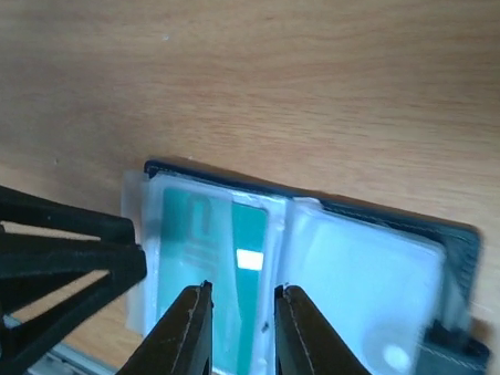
[request] To reach the card holder at (389,273), does the teal credit card need to go left or right, judging by the image?
[reply] right
[request] If the gripper moves 0.08 m straight forward, do its fingertips undershoot the position level with the teal credit card? Answer yes or no.
[reply] Yes.
